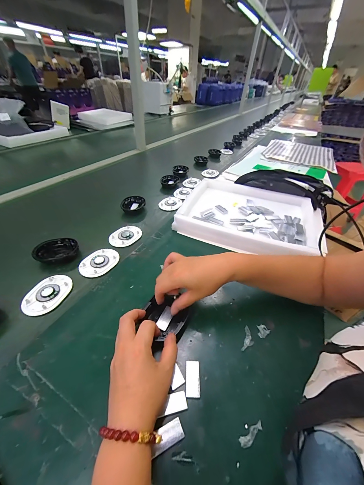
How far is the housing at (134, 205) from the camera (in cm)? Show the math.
Edges: (120, 205), (145, 202)
Real size ≈ 8.4 cm
Size in the image = √((145 - 120)² + (205 - 202)²) = 25 px
Focal length ≈ 190 px
Depth = focal length · real size / size in the image = 190 · 8.4 / 25 = 63.8 cm
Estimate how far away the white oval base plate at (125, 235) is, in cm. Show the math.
Edges: (110, 244), (140, 229)
Real size ≈ 9.2 cm
Size in the image = √((140 - 110)² + (244 - 229)²) = 34 px
Depth = focal length · real size / size in the image = 190 · 9.2 / 34 = 51.4 cm
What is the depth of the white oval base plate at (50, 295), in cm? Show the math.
Edges: (25, 315), (68, 276)
Real size ≈ 11.2 cm
Size in the image = √((68 - 25)² + (315 - 276)²) = 58 px
Depth = focal length · real size / size in the image = 190 · 11.2 / 58 = 36.7 cm
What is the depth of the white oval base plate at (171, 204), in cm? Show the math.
Edges: (158, 204), (182, 204)
Real size ≈ 8.5 cm
Size in the image = 182 - 158 = 24 px
Depth = focal length · real size / size in the image = 190 · 8.5 / 24 = 67.3 cm
